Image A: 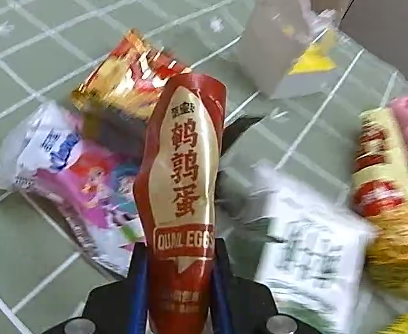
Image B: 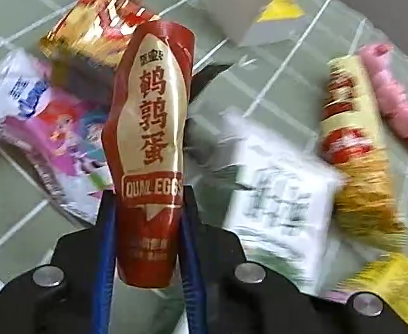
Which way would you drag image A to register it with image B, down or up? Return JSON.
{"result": "up"}
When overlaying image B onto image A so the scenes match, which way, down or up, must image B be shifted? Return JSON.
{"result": "down"}
